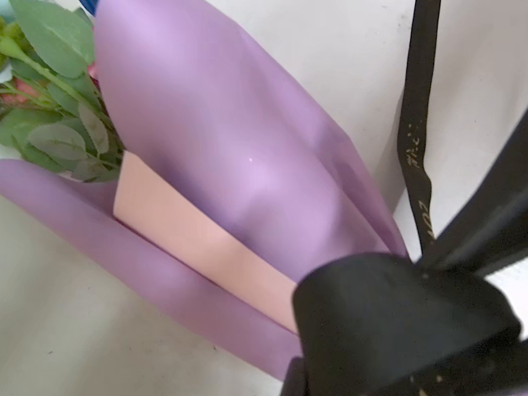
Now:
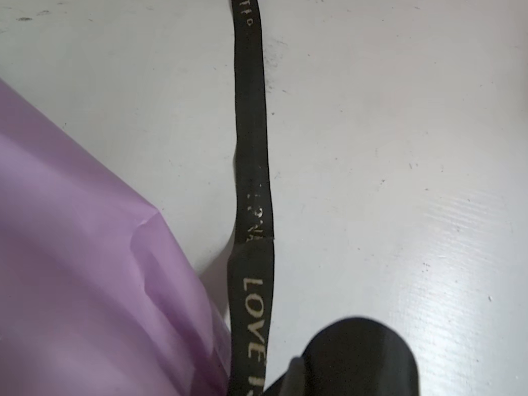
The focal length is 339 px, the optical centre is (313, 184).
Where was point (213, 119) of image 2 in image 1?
[366, 77]
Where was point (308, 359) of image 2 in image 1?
on the gripper
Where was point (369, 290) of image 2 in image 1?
hidden
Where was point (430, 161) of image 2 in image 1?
out of view
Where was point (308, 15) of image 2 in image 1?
out of view
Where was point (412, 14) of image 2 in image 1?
out of view
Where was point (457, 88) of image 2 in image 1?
out of view
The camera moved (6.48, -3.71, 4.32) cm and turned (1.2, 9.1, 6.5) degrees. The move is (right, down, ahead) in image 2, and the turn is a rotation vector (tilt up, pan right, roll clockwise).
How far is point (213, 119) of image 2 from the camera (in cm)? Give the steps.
Match in image 1: (366, 77)
Lens distortion: small, but non-square pixels can throw off triangulation
Depth ≈ 25.5 cm
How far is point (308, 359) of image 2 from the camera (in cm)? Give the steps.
Match in image 1: it moves with the camera, so can't triangulate
Depth ≈ 8.5 cm
